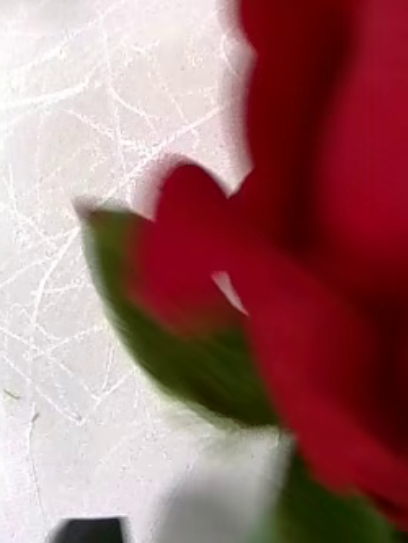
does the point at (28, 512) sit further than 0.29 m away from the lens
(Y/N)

N

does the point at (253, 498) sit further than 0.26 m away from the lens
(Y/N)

N

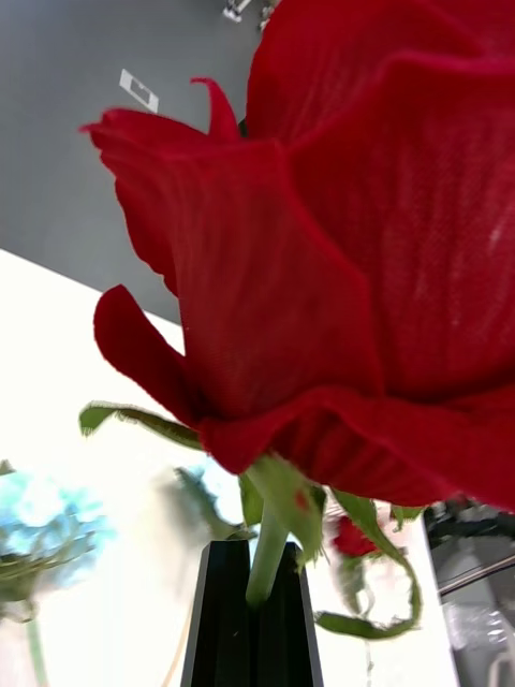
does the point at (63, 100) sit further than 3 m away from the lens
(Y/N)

N

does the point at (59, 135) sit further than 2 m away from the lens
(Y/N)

N

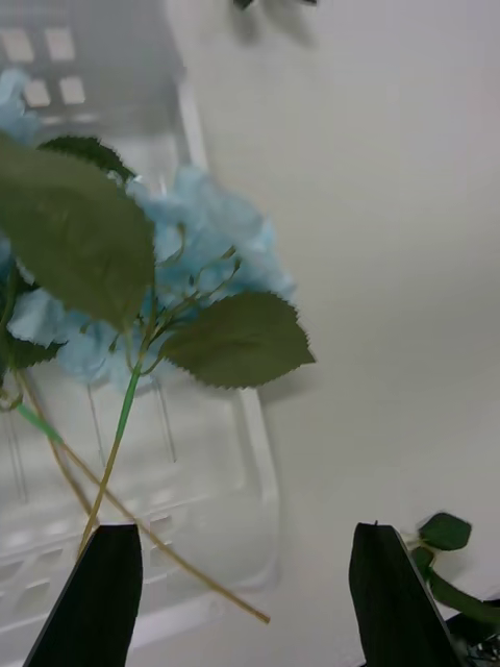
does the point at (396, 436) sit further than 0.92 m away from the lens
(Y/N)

N

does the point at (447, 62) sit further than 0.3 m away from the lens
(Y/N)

Y

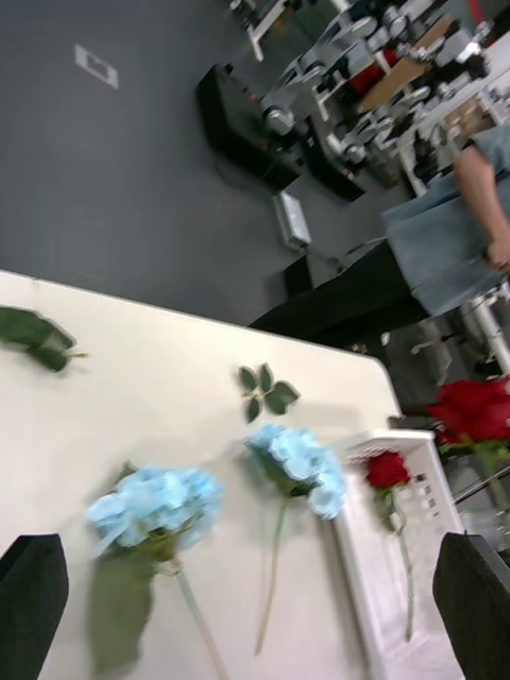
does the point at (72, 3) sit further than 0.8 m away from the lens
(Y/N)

Y

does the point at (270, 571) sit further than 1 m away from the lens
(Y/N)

N

